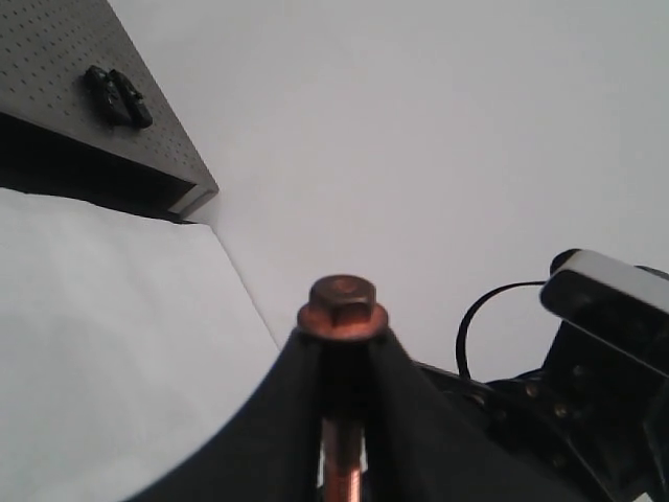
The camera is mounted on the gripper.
How far into the scene is the copper bolt at (342, 301), counting from the camera in meters? Leave out the unit.
Answer:
0.104
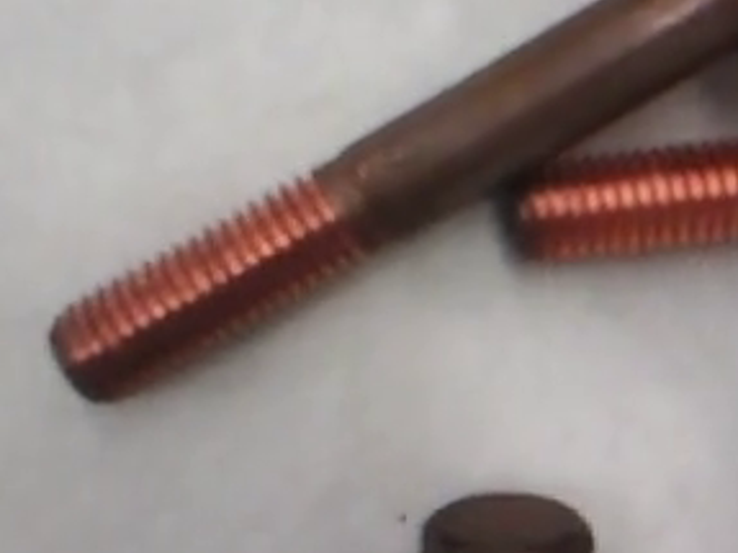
How far into the scene is point (1, 153), counting from the camera in meters? Leave out the unit.
Answer:
0.106
